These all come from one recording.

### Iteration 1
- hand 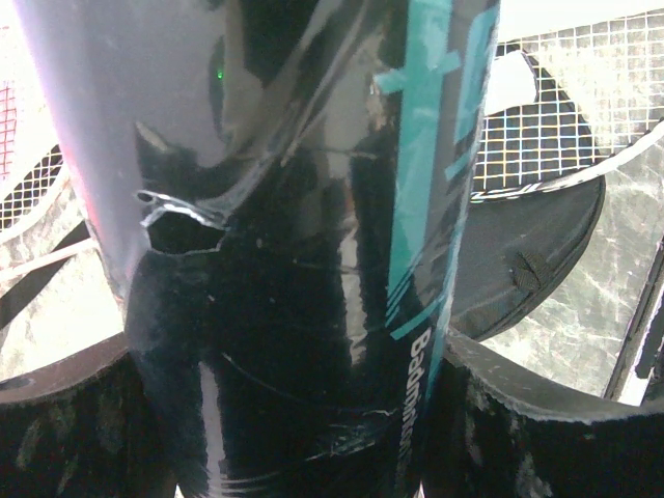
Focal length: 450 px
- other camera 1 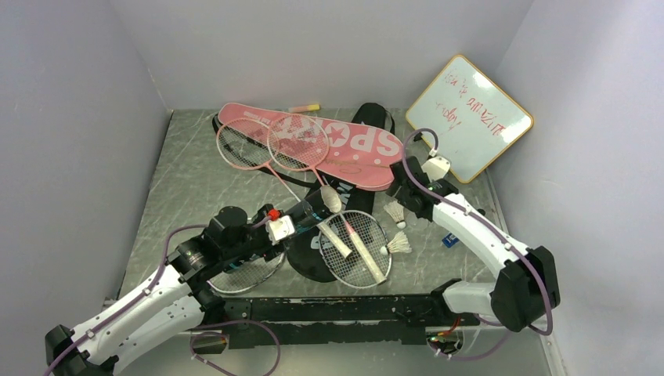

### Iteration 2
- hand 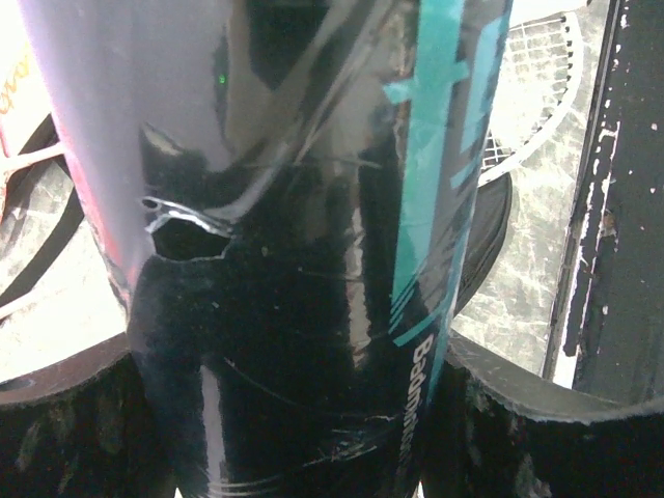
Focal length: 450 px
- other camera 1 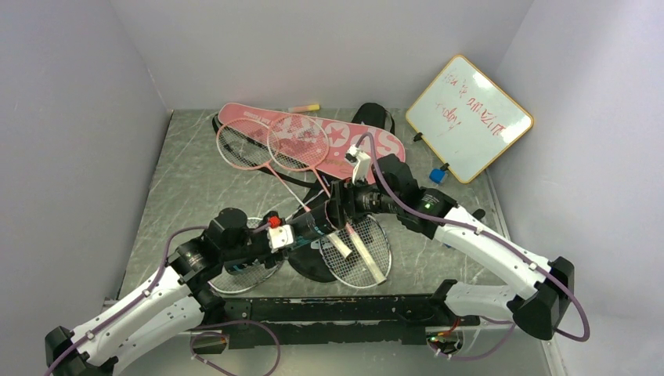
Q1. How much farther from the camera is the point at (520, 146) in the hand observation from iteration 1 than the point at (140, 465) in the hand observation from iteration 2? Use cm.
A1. 18.2 centimetres.

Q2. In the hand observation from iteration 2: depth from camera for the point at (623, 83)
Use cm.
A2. 28.7 centimetres.

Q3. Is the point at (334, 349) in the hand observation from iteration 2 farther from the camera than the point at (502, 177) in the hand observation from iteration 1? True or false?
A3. False.

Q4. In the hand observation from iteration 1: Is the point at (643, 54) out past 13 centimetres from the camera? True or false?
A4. True.

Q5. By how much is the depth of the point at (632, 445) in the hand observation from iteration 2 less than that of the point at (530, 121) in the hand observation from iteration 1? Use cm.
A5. 23.2 centimetres.

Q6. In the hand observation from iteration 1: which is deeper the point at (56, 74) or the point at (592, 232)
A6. The point at (592, 232).

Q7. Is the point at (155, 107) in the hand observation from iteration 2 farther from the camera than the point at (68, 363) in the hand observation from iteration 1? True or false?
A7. False.

